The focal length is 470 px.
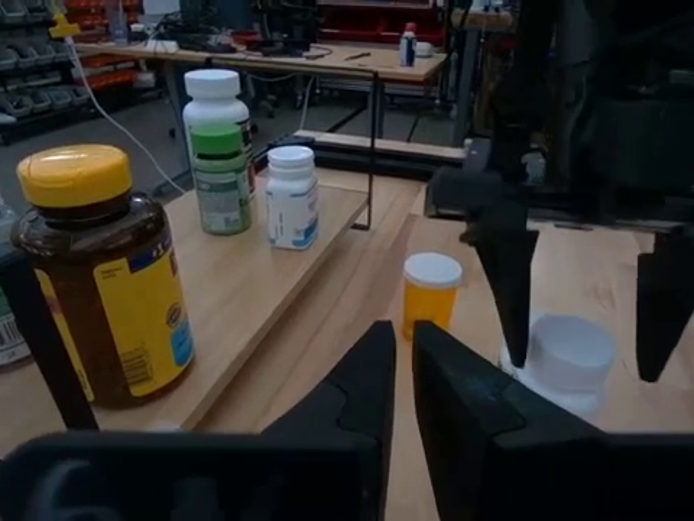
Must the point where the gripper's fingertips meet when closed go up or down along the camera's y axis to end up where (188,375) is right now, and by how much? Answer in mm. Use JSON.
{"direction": "down", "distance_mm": 52}

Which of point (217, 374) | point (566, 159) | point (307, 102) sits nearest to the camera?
point (566, 159)

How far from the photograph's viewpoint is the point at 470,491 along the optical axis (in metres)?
0.068

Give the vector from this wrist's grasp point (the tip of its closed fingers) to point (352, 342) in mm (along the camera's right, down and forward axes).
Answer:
(-10, 49, 285)

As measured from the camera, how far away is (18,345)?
290mm

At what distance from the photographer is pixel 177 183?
266.1 cm

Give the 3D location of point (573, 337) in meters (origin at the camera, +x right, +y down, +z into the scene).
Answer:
(0.125, 0.043, 0.251)

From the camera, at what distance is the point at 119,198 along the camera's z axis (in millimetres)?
233

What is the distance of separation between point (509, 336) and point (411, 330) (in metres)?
0.149

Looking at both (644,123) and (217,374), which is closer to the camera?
(644,123)

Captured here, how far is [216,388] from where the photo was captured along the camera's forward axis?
0.293 m

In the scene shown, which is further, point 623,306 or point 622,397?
point 623,306

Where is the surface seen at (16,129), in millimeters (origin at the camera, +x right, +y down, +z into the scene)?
(-2322, -921, 3379)

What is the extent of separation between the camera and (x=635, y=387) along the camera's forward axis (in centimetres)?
34.7

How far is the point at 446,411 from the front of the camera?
78 millimetres

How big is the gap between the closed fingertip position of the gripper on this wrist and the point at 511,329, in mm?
149

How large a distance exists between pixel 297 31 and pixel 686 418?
253.0 cm

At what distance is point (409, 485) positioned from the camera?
279 mm

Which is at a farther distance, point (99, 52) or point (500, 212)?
point (99, 52)

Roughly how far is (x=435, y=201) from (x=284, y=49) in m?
2.151

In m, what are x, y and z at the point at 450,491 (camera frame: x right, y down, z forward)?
(0.017, 0.039, 0.077)

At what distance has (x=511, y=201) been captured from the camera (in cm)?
22.1

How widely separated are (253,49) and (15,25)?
2436mm

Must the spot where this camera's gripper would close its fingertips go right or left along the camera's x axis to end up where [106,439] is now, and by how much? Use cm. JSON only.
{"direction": "left", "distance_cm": 3.4}

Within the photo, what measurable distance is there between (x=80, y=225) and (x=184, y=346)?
95 mm

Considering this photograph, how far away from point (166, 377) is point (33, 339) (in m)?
0.118

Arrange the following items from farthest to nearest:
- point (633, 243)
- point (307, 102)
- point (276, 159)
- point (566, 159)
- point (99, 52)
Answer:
1. point (307, 102)
2. point (99, 52)
3. point (633, 243)
4. point (276, 159)
5. point (566, 159)
